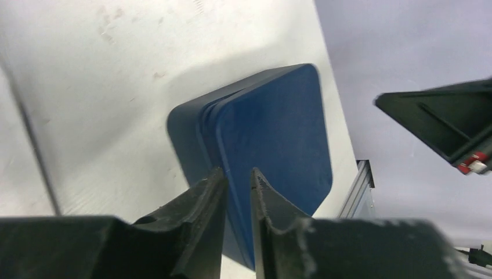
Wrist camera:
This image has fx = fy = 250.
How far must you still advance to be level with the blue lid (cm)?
7.9cm

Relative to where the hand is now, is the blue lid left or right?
right

